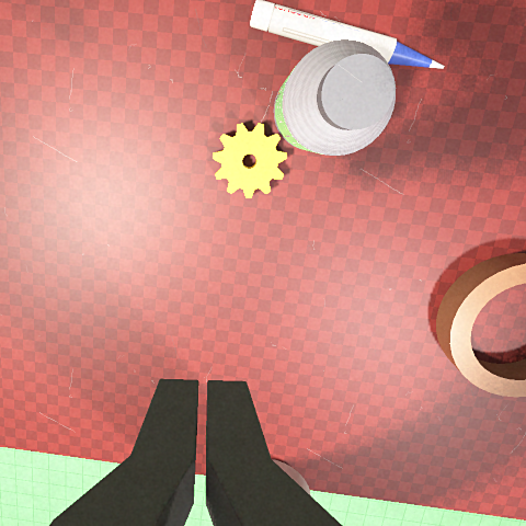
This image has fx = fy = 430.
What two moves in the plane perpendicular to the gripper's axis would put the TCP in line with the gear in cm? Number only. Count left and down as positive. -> -3.8, -5.6
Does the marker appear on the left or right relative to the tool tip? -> right
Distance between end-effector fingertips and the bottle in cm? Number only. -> 14.1
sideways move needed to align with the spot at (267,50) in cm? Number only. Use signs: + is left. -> -4.1
